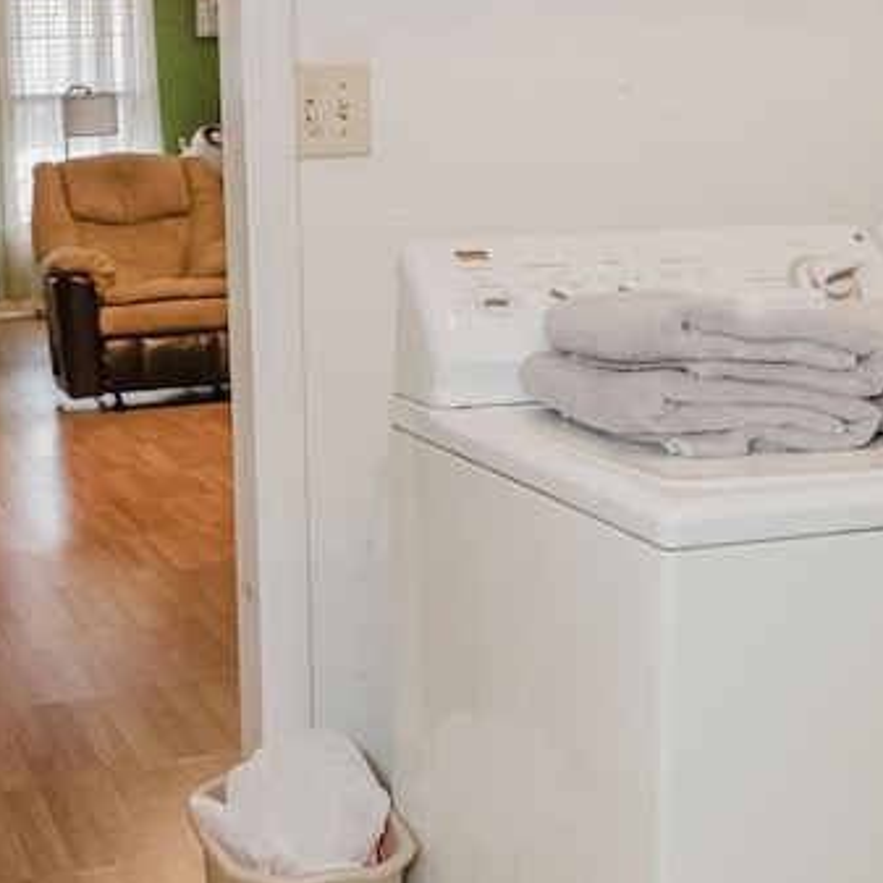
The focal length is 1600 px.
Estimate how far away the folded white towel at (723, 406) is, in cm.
141.0
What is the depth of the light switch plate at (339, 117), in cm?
193.8
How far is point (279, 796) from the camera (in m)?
1.85
